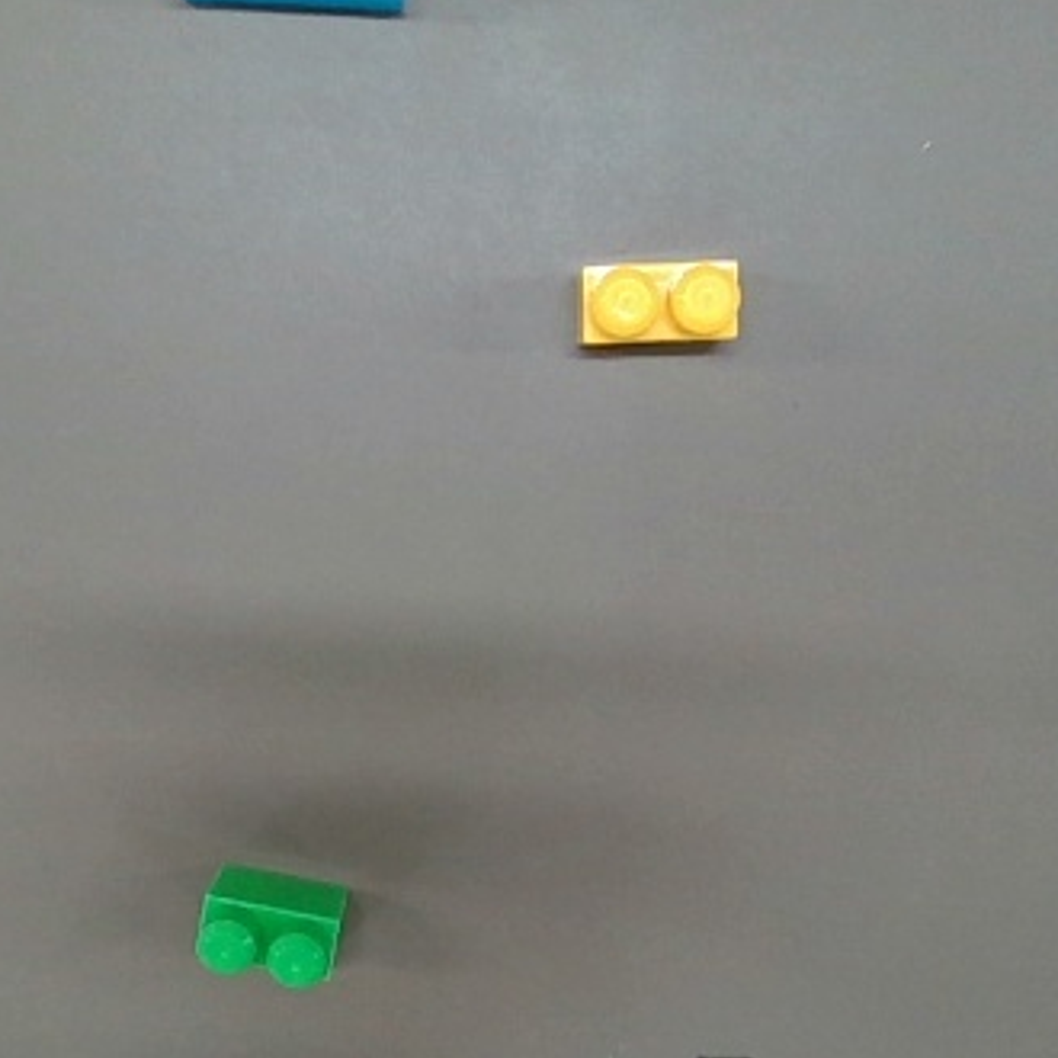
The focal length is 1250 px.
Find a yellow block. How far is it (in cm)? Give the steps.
Location: (633, 302)
Edge pixels: (584, 306), (741, 301)
Size in the image = sqrt((741 - 584)**2 + (306 - 301)**2) = 157 px
Real size ~ 6.1 cm
Distance from the camera = focal length * real size / size in the image = 1250 * 6.1 / 157 = 48.6 cm
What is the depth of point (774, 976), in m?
0.59
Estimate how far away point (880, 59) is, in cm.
51.0
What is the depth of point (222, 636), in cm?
57.2
